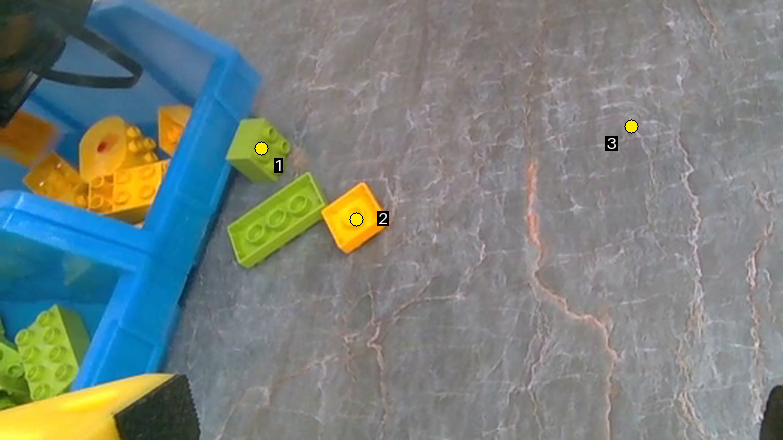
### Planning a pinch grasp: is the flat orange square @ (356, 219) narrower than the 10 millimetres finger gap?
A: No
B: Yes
A

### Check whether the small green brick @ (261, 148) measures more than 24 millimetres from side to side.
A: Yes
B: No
A

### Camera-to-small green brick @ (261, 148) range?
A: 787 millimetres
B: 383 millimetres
B

